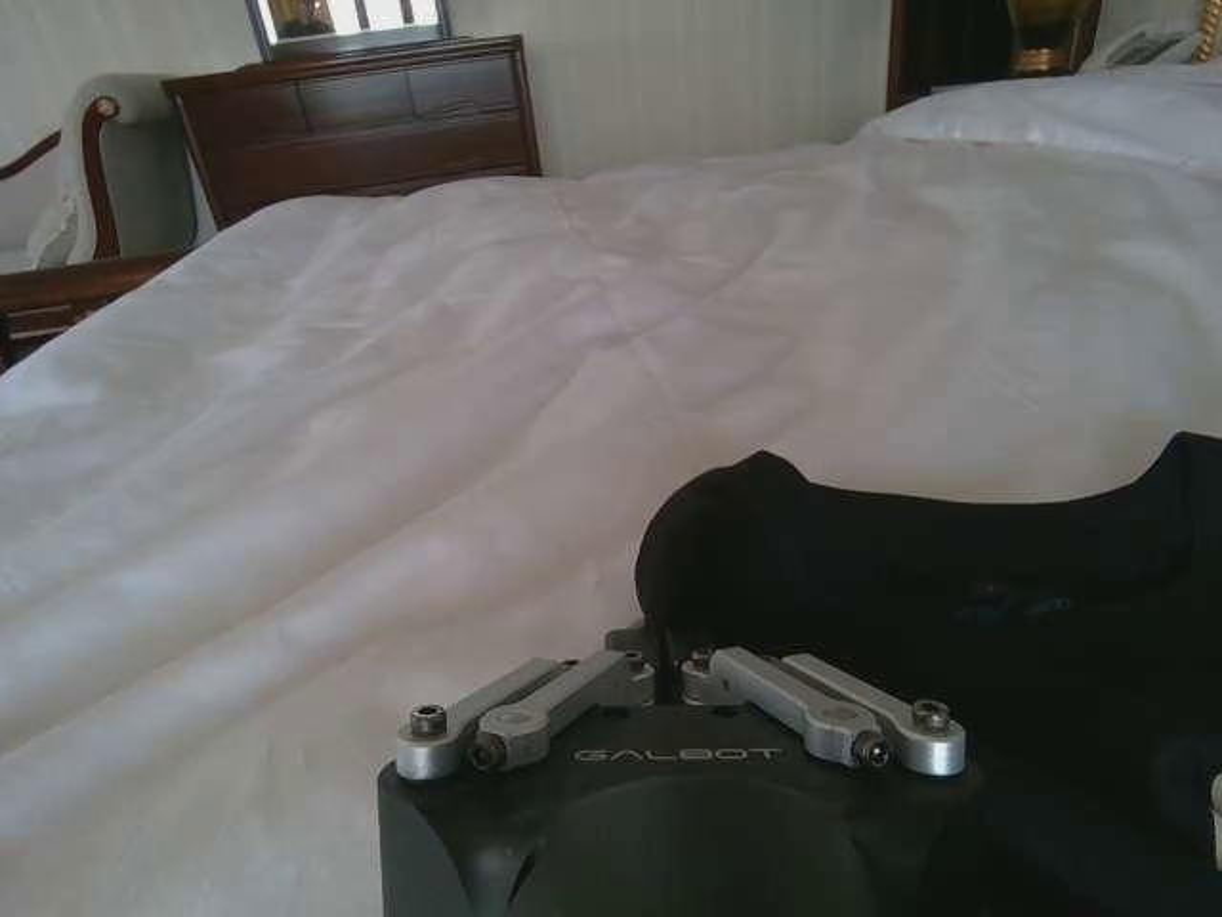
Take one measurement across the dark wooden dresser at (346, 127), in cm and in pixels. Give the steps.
Physical size ~ 113.0 cm
Opposite edges: (192, 153), (529, 97)
Apparent size = sqrt((529 - 192)**2 + (153 - 97)**2) = 342 px
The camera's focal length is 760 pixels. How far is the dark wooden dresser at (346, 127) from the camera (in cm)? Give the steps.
Depth = focal length * physical size / apparent size = 760 * 113.0 / 342 = 251.1 cm
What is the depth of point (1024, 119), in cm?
103.7
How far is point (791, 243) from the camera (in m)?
0.699
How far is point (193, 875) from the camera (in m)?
0.179
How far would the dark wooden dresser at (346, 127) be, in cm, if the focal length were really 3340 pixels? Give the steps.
Depth = focal length * physical size / apparent size = 3340 * 113.0 / 342 = 1103.6 cm
